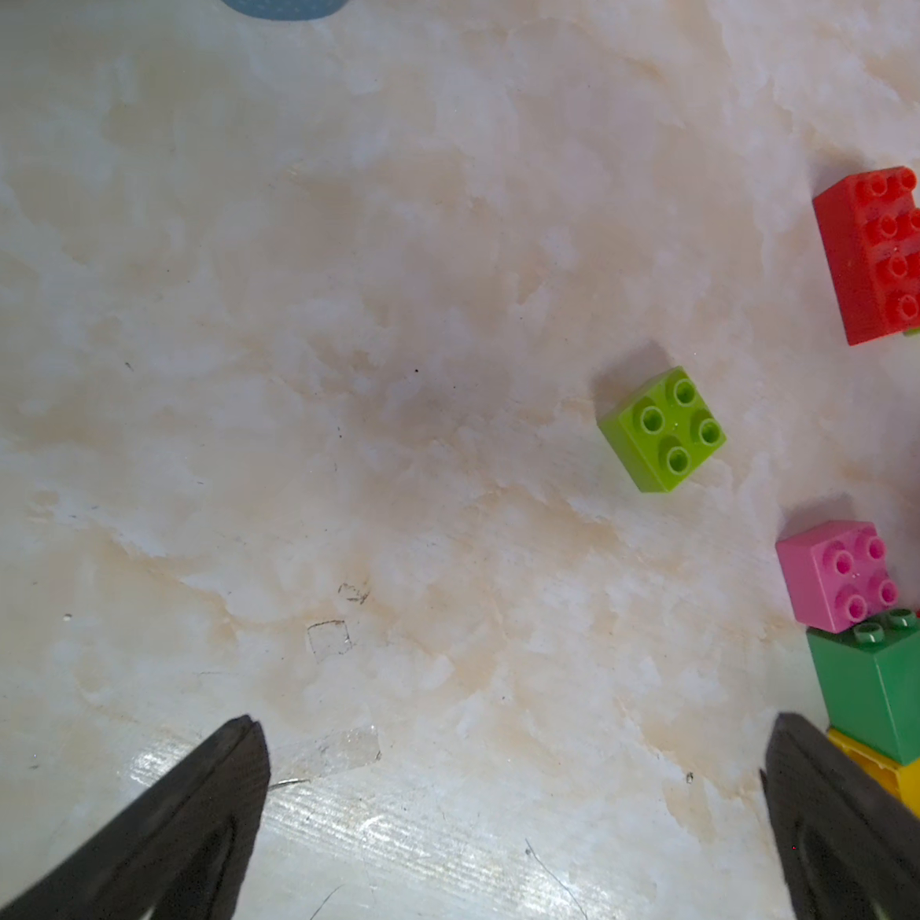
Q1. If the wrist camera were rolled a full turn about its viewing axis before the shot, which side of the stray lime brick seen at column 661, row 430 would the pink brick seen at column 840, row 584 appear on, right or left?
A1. right

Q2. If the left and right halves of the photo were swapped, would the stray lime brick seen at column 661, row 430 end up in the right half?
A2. no

